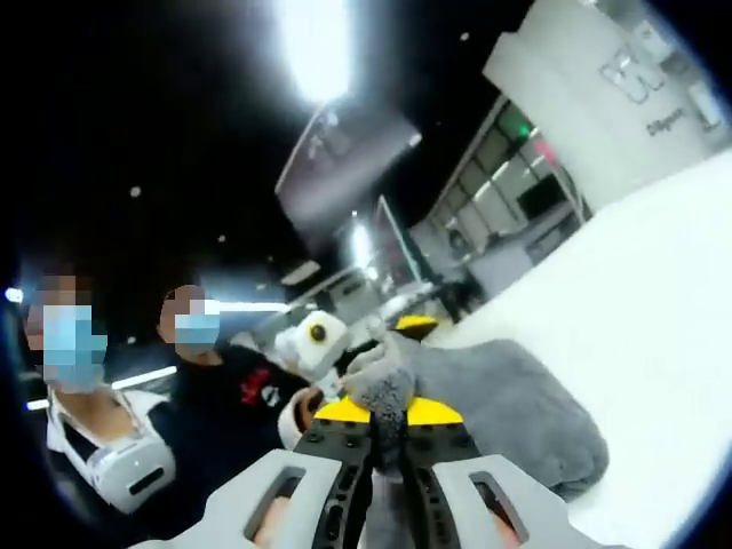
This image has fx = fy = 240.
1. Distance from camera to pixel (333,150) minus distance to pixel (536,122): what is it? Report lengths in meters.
Approx. -1.12 m.
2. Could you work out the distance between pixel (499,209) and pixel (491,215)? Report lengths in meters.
Approx. 0.28 m.
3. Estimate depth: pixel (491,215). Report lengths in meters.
Approx. 4.25 m.
